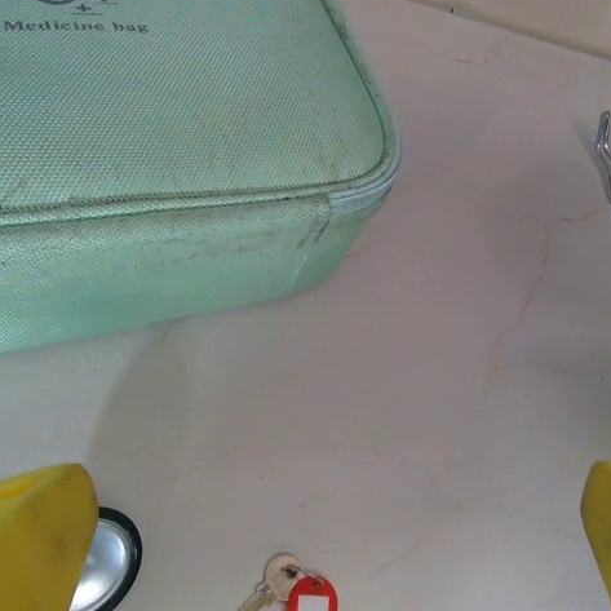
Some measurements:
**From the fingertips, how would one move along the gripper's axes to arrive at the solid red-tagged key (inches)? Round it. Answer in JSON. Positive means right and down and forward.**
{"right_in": 0, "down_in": 5, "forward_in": 3}

